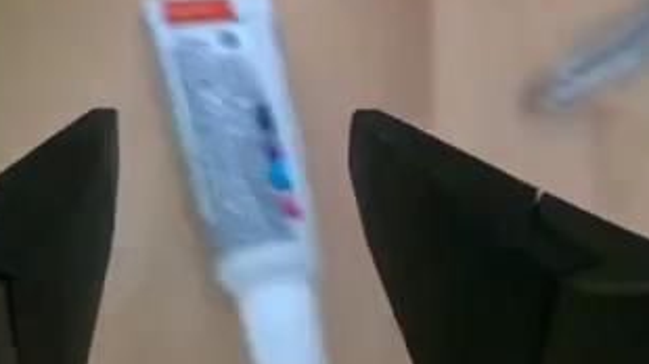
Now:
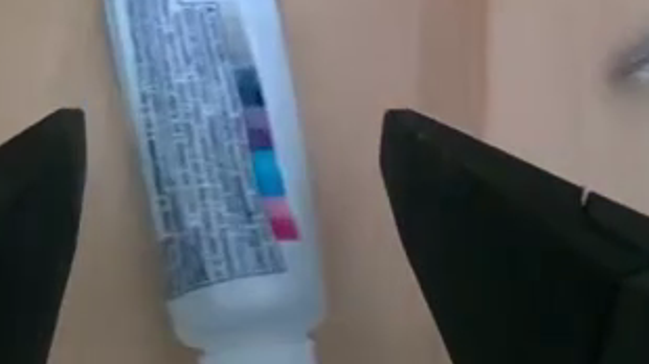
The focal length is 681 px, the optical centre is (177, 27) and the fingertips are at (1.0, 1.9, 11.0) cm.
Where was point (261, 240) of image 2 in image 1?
[276, 219]
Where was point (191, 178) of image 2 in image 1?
[228, 181]
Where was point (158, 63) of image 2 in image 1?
[201, 102]
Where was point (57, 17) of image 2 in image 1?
[125, 70]
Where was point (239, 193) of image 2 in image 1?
[261, 190]
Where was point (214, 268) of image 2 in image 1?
[245, 237]
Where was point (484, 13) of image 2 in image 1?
[430, 58]
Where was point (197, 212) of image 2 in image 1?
[233, 203]
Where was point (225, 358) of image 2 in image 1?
[254, 296]
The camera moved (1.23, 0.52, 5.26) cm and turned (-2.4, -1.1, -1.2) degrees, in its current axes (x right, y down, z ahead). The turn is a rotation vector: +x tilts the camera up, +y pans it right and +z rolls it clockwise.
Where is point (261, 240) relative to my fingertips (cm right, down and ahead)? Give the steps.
Same point in image 1: (276, 219)
Lens distortion: small
With the camera's turn undone = (276, 219) rotated by (2.4, 1.1, 1.2) degrees = (285, 191)
Shift in y = 191 - 240 = -49 px
Pixels from centre = 191 - 27 = 164 px
Depth = (focal length · move down - pixels from centre · move ahead) / shift = (681 · 0.52 - 164 · 5.26) / (-49) = (354.12 - 862.64) / (-49) = -508.52 / (-49) = 10.4 cm
Right of the camera = (x - centre x) · depth / focal length = (261 - 177) · 10.4 / 681 = 1.3 cm
Down from the camera = (y - centre y) · depth / focal length = (240 - 27) · 10.4 / 681 = 3.3 cm
From the fingertips = (right, down, depth) - fingertips = (1.3, 3.3, 10.4) - (1.0, 1.9, 11.0) = (0.3, 1.4, -0.6) cm
Between the fingers? maybe
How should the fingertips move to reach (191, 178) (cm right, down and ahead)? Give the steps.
Same point in image 1: (228, 181)
Lens distortion: small
With the camera's turn undone = (228, 181) rotated by (2.4, 1.1, 1.2) degrees = (238, 153)
Shift in x = 238 - 191 = 47 px
Pixels from centre = 238 - 177 = 61 px
Depth = (focal length · move right - pixels from centre · move ahead) / shift = (681 · 1.23 - 61 · 5.26) / 47 = (837.63 - 320.86) / 47 = 516.77 / 47 = 11.0 cm
Right of the camera = (x - centre x) · depth / focal length = (191 - 177) · 11.0 / 681 = 0.2 cm
Down from the camera = (y - centre y) · depth / focal length = (178 - 27) · 11.0 / 681 = 2.4 cm
From the fingertips = (right, down, depth) - fingertips = (0.2, 2.4, 11.0) - (1.0, 1.9, 11.0) = (-0.8, 0.5, 0.0) cm
Between the fingers? yes
